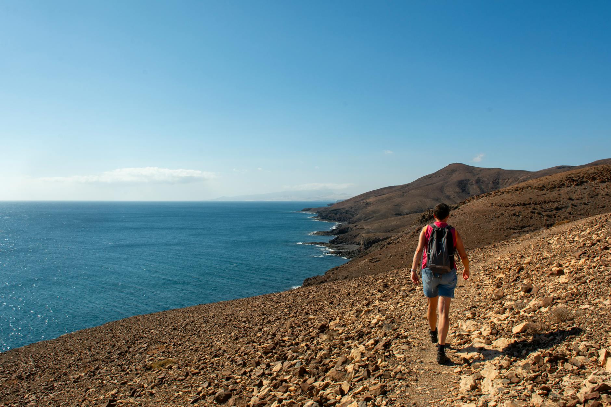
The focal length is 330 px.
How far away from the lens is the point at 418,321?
8.42 meters

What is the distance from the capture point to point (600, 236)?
9.47m

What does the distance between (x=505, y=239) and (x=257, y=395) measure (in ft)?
72.9

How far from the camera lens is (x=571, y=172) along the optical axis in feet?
117

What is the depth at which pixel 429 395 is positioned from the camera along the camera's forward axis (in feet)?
16.7

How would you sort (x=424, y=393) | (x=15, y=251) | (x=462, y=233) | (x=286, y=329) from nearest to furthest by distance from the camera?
1. (x=424, y=393)
2. (x=286, y=329)
3. (x=462, y=233)
4. (x=15, y=251)

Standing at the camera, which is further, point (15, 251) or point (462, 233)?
point (15, 251)

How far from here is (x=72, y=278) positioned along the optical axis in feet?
132

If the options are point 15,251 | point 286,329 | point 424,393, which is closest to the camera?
point 424,393

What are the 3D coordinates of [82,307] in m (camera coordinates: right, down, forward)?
(-20.52, 9.57, 30.14)

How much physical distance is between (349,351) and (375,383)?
192cm

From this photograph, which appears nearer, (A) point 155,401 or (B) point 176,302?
(A) point 155,401

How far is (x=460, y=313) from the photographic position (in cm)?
816

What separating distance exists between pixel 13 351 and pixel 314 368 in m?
20.4

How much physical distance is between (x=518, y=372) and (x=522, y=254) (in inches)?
303

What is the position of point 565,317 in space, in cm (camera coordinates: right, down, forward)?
(493, 216, 621)

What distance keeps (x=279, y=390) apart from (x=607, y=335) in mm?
5796

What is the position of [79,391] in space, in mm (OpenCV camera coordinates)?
(-7163, 5982, 10398)

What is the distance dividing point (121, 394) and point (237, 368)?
348cm

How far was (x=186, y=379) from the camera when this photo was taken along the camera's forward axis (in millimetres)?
8711

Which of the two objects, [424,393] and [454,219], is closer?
[424,393]

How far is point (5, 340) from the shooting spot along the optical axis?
23.7 meters

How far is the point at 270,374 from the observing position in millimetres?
7617
